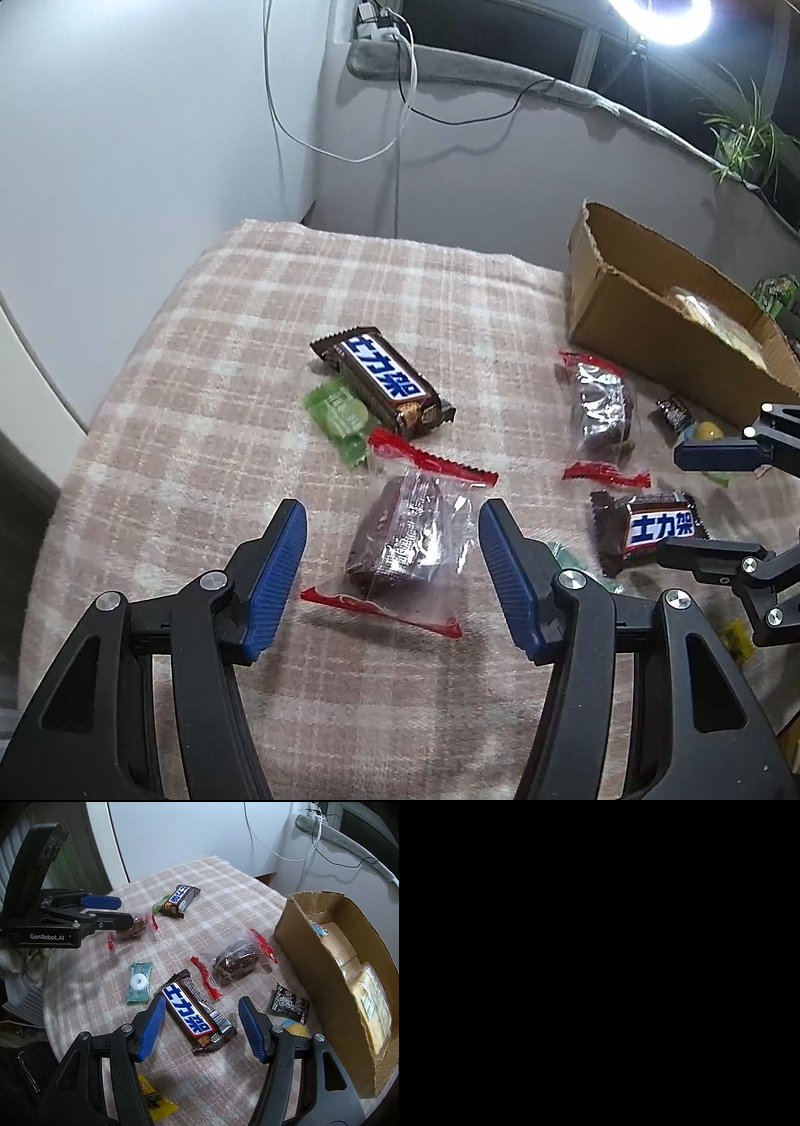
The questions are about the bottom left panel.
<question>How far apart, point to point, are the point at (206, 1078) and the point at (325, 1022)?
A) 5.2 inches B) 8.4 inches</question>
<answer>A)</answer>
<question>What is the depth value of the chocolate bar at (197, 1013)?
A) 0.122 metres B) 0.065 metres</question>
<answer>A)</answer>
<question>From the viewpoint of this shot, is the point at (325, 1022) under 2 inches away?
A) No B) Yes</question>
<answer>A)</answer>
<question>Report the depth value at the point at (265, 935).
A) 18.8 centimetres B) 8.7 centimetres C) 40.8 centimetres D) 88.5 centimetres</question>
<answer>A)</answer>
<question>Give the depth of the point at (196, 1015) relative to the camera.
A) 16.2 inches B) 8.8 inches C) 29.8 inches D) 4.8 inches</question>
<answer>D)</answer>
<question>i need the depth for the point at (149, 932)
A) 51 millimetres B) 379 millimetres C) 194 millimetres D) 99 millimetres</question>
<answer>C)</answer>
